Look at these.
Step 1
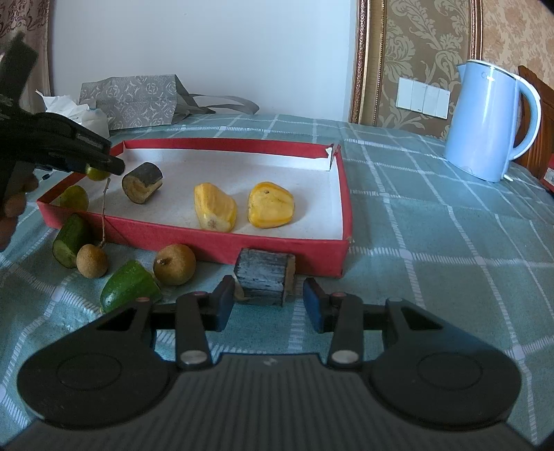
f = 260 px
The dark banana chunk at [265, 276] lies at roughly 5.1 inches from the camera.
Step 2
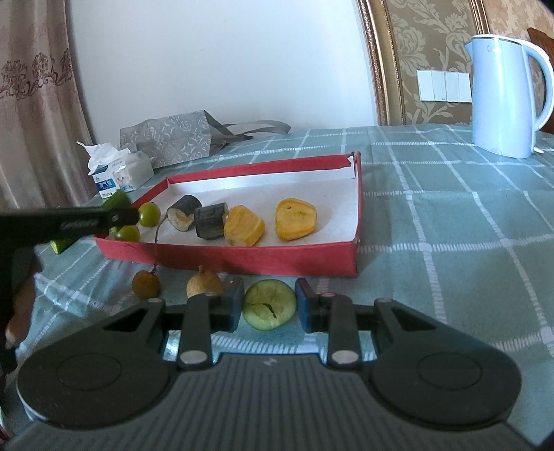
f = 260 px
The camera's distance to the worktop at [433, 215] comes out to 9.0 inches.
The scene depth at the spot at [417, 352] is 2.1 inches.
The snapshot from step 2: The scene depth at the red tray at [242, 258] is 8.1 inches.
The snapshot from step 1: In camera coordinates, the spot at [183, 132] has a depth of 18.4 inches.
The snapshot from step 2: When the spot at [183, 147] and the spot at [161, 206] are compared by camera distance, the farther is the spot at [183, 147].
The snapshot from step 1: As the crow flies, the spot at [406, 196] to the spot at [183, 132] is 16.1 inches.
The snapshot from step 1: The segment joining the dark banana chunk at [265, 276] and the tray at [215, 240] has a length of 2.1 inches.
